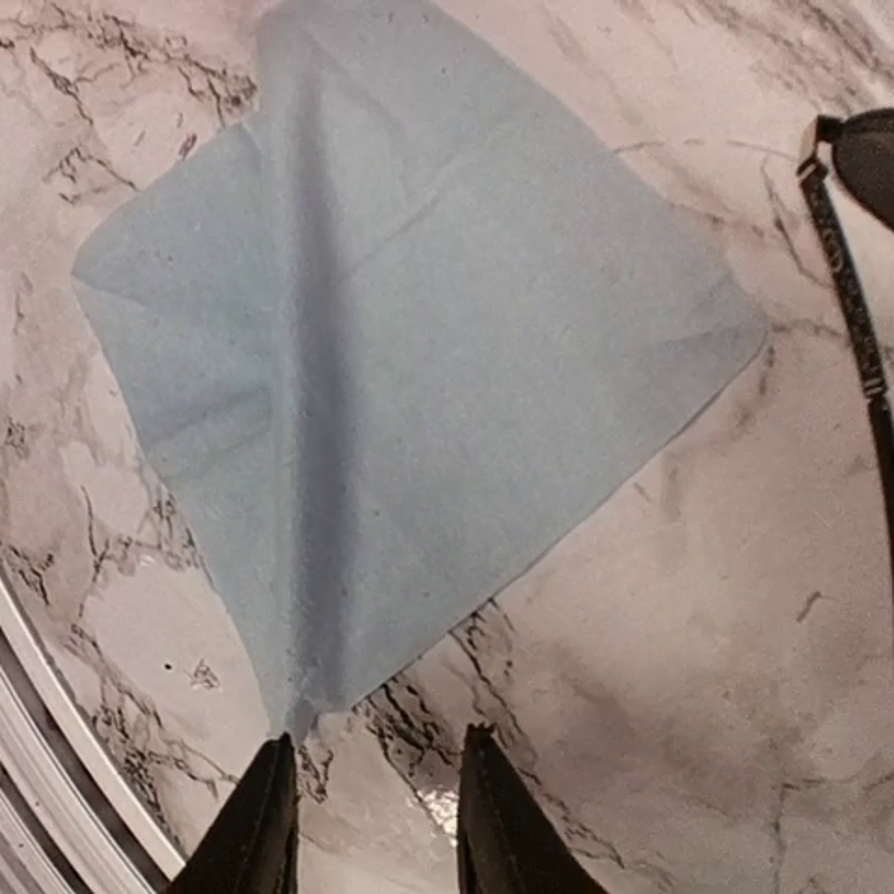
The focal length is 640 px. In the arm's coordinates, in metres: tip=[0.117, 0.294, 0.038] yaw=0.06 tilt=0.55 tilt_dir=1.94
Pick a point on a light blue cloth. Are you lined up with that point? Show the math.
Light blue cloth: at (399, 321)
Spot straight below the gripper: (404, 706)
Offset right in the picture: about 0.001 m
Offset up in the picture: about 0.078 m
Picture right, in the arm's axes = (cos(yaw), sin(yaw)) = (cos(0.06), sin(0.06)) = (0.998, 0.060)
Picture up, in the arm's axes = (-sin(yaw), cos(yaw)) = (-0.060, 0.998)
Move = offset right * picture right + offset up * picture up = 0.001 * (0.998, 0.060) + 0.078 * (-0.060, 0.998) = (-0.004, 0.078) m
Goal = tip + move = (0.117, 0.294) + (-0.004, 0.078) = (0.113, 0.372) m
Distance to move = sqrt((-0.004)^2 + 0.078^2) = 0.078 m
Lined up (within 0.02 m)? 0.078 >= 0.02, so no
